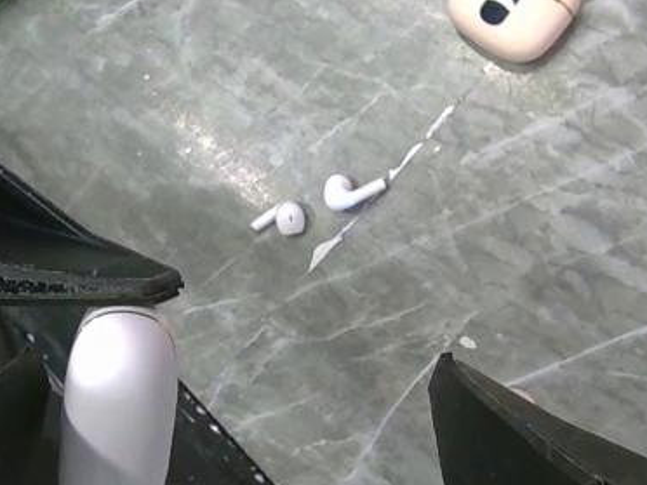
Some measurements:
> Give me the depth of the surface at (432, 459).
around 35.0 centimetres
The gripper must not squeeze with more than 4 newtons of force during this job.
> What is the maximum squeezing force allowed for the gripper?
4 newtons
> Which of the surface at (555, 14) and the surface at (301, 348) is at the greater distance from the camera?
the surface at (301, 348)
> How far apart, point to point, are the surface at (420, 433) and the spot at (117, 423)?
around 24.6 centimetres
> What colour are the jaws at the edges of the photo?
The jaws are black.
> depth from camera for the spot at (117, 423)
around 13.2 centimetres
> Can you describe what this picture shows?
Two white earbuds lie on a grey-green marbled surface, with part of a beige rounded case at the top, dark gripper jaws at the sides and a smooth white rounded object at the lower left.
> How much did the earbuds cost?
The photo can't show that.
